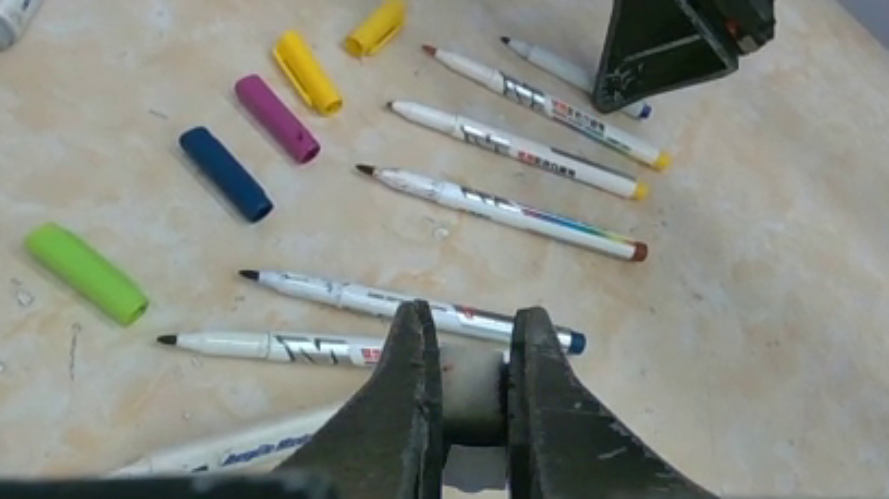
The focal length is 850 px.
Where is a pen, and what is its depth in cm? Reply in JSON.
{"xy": [504, 142], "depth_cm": 38.9}
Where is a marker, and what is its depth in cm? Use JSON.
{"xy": [447, 195], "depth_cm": 35.6}
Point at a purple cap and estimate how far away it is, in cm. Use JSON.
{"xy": [273, 114], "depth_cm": 34.0}
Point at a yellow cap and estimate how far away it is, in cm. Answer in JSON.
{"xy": [297, 59], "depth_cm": 36.3}
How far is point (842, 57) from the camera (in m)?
0.600
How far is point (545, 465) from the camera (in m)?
0.081
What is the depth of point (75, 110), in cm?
31.3
